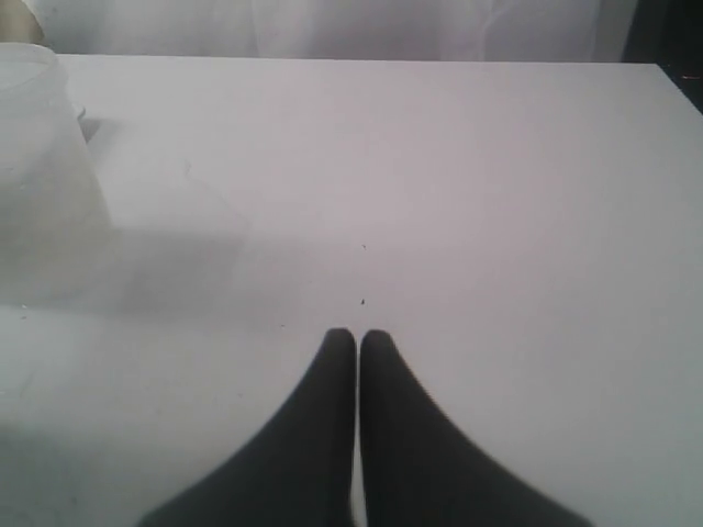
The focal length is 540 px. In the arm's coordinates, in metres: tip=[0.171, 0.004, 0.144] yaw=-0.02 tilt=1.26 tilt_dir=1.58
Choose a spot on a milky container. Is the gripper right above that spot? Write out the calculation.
Milky container: at (44, 165)
Spot straight below the gripper: below the image
Gap right in the image ~ -0.171 m
Gap up in the image ~ 0.188 m
Image right, in the arm's axes = (cos(yaw), sin(yaw)) = (cos(-0.02), sin(-0.02)) = (1.000, -0.020)
Image up, in the arm's axes = (-sin(yaw), cos(yaw)) = (0.020, 1.000)
Move = gap right * image right + gap up * image up = -0.171 * (1.000, -0.020) + 0.188 * (0.020, 1.000) = (-0.167, 0.191) m
Goal = tip + move = (0.171, 0.004) + (-0.167, 0.191) = (0.004, 0.195) m
Length of the move = sqrt((-0.167)**2 + 0.191**2) = 0.254 m
Lined up (within 0.02 m)? 0.254 >= 0.02, so no
